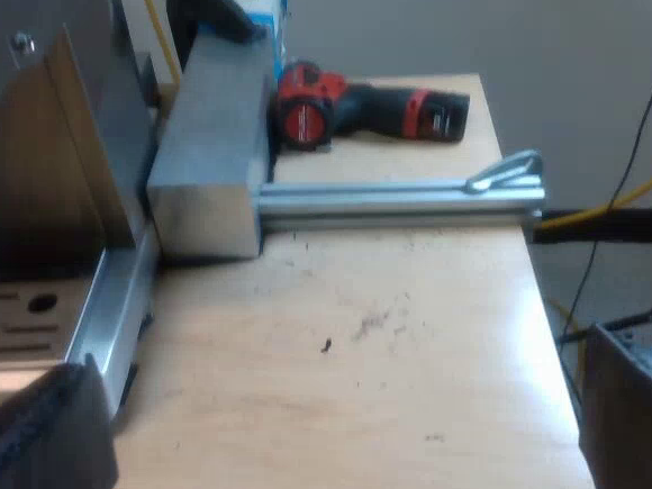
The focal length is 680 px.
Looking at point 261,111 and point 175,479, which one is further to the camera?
point 261,111

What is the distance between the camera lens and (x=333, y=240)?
599 millimetres

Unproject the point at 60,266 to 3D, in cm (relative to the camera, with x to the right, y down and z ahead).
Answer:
(-19.3, 1.6, 50.5)

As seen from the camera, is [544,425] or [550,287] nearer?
[544,425]

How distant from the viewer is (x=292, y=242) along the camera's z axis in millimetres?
599

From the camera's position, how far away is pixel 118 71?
515 millimetres

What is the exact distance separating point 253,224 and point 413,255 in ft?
0.447

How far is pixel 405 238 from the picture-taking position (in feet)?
1.951

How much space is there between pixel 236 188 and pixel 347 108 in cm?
21.0

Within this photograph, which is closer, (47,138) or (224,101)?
(47,138)

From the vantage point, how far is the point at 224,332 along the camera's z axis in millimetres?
524

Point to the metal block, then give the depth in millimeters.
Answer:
(207, 145), 573 millimeters

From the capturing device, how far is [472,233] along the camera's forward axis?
0.595 metres

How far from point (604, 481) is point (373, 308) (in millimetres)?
431

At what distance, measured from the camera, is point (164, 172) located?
21.43 inches

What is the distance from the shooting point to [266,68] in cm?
68.8

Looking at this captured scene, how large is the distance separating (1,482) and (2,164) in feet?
1.427

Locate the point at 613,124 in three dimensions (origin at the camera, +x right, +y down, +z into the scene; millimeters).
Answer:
(591, -247, 1420)
